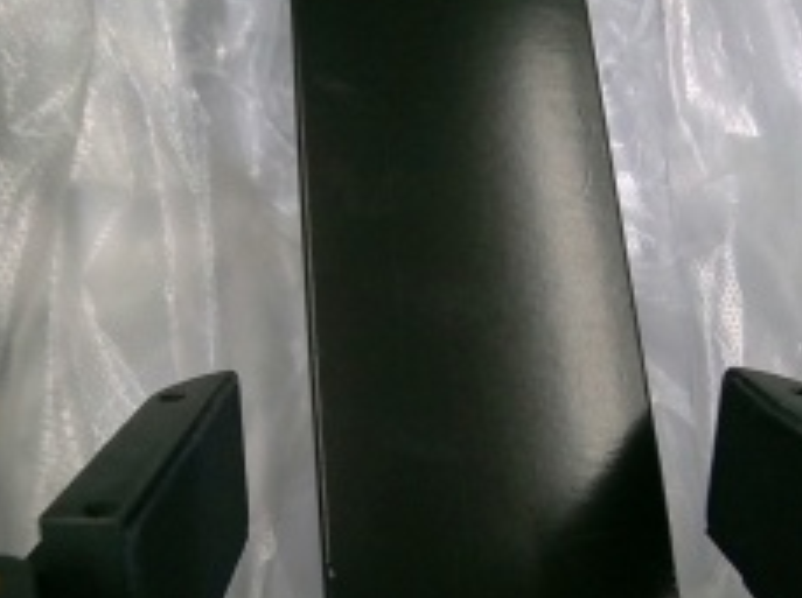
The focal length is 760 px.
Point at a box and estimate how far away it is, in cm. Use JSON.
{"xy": [474, 211], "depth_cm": 10.3}
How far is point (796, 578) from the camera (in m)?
0.08
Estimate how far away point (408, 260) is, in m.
0.10
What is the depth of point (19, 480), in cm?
13.0
